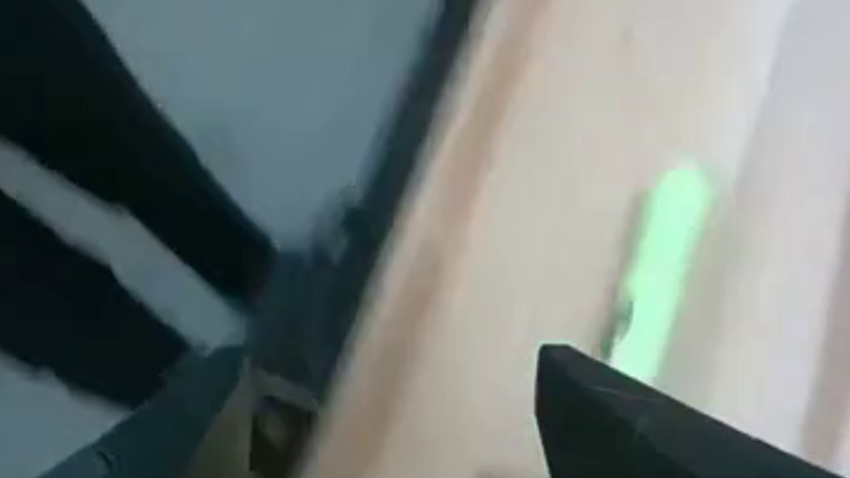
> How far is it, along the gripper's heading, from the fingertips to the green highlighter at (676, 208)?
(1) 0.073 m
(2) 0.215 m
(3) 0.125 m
(3)
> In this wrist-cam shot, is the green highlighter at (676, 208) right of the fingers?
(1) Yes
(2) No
(1)
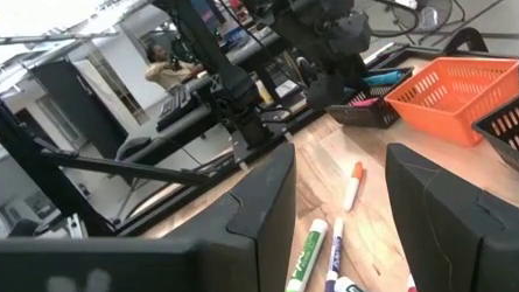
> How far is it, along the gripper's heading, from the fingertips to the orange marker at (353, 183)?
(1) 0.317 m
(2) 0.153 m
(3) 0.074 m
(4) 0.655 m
(1)
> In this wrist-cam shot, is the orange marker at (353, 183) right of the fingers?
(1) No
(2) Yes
(2)
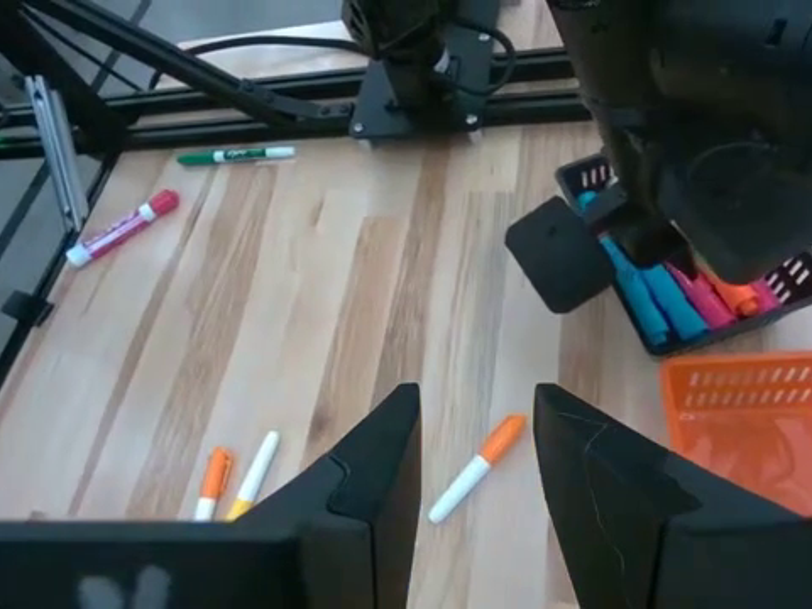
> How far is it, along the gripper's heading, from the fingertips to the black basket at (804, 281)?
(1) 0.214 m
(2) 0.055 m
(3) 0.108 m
(1)
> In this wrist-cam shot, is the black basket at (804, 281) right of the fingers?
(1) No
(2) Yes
(2)
